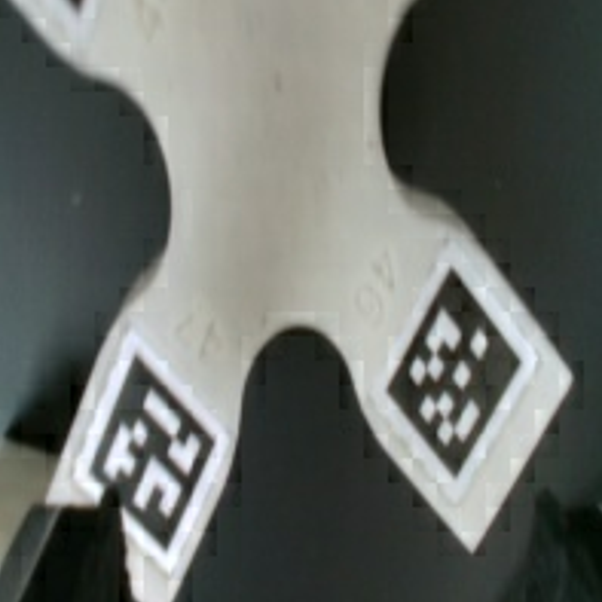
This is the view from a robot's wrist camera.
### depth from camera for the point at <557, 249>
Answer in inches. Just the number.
5.4

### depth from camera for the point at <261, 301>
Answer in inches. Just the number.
3.7

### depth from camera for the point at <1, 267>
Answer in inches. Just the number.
5.3

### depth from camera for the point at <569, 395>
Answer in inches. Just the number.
5.7

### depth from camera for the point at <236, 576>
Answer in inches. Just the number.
6.2

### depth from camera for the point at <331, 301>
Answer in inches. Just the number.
3.8

